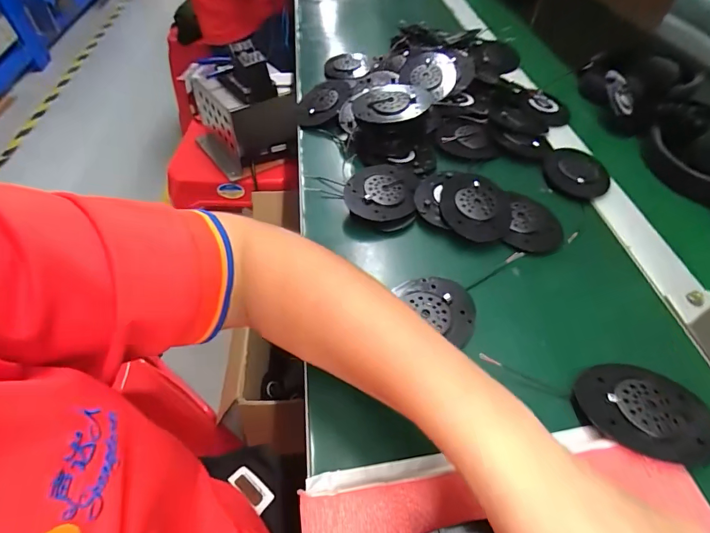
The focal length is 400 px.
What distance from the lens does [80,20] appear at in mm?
1964

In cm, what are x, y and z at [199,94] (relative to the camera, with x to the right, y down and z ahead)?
(-32.2, -35.7, 82.9)

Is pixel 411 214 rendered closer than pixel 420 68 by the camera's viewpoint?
Yes

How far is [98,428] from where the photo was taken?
17.6cm

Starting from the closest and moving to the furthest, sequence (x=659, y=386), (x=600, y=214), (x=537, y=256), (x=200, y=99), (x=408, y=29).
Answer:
(x=659, y=386) → (x=537, y=256) → (x=600, y=214) → (x=408, y=29) → (x=200, y=99)

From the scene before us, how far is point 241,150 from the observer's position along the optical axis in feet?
2.777

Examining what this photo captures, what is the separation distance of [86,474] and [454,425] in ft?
0.520

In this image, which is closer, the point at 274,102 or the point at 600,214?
the point at 600,214

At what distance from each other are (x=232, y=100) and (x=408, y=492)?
739 millimetres

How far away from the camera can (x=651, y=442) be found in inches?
9.88

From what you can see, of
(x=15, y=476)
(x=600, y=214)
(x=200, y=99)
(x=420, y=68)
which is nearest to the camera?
(x=15, y=476)

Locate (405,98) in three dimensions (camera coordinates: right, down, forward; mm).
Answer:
(55, -183, 434)

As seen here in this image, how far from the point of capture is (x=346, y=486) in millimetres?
242

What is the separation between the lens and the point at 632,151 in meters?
0.508

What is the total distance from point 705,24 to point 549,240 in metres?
1.067

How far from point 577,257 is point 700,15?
1057mm

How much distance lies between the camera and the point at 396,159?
1.437ft

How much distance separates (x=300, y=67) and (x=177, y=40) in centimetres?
103.4

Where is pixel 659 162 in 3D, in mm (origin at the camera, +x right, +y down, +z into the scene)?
(378, -128, 495)

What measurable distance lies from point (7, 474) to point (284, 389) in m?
0.801

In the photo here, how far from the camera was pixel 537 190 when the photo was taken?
42.0 centimetres

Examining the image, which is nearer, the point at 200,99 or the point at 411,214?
the point at 411,214

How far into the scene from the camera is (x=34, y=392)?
156 mm
